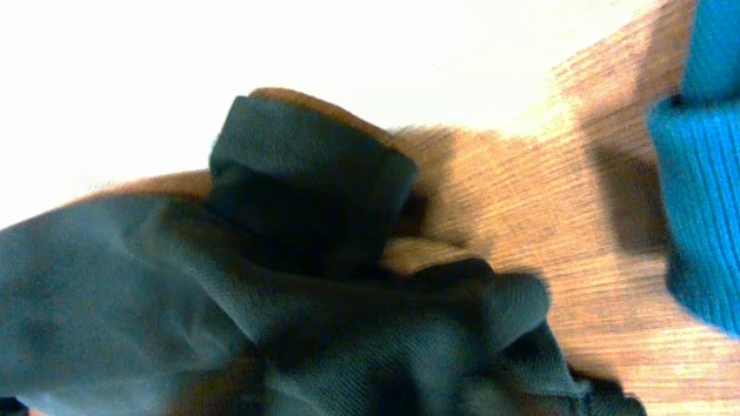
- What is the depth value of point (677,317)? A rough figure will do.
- 10 centimeters
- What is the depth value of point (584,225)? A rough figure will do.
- 10 centimeters
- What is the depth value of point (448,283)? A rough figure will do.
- 12 centimeters
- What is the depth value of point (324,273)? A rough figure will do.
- 12 centimeters
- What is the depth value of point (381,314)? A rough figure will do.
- 9 centimeters
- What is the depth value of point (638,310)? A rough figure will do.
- 10 centimeters
